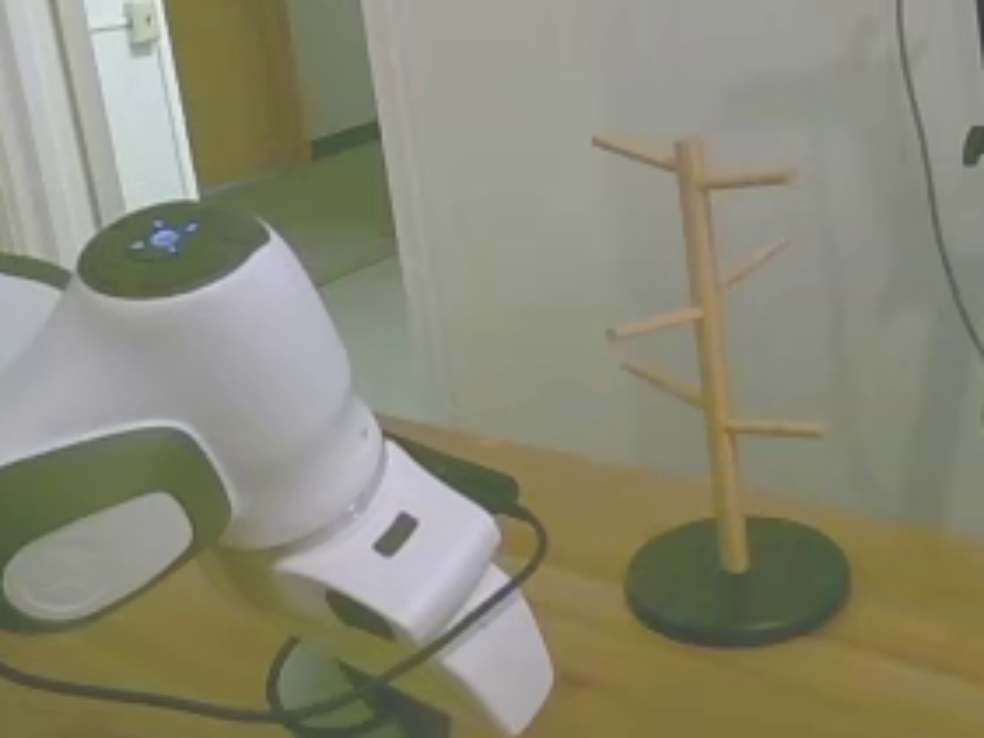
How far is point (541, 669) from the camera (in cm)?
59.1
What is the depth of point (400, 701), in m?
0.667
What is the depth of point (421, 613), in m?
0.542
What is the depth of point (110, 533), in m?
0.496
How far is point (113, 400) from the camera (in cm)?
49.7
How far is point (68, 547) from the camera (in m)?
0.493
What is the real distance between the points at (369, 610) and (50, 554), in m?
0.129
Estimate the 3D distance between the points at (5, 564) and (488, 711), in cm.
21.2
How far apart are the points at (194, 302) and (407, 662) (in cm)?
21.2
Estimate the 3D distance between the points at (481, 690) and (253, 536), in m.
0.114
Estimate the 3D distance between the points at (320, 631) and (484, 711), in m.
0.103
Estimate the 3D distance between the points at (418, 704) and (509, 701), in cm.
10.4
